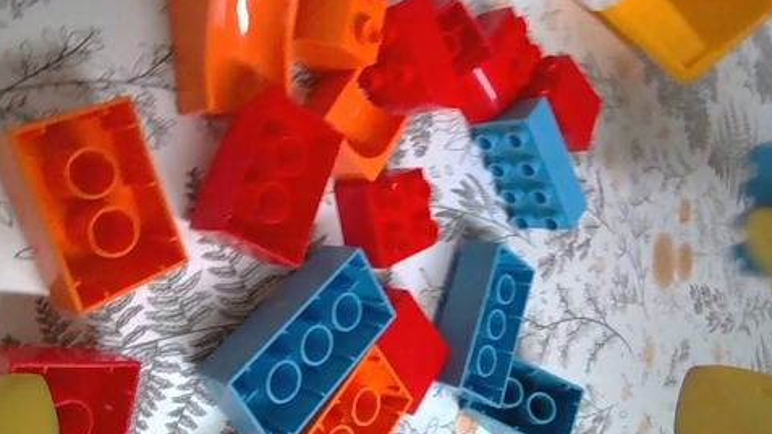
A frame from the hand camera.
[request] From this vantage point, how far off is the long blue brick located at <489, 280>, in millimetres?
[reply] 266 mm
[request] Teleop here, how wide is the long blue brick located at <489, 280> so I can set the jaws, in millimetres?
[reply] 38 mm
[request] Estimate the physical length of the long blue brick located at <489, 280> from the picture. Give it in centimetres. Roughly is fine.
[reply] 6 cm
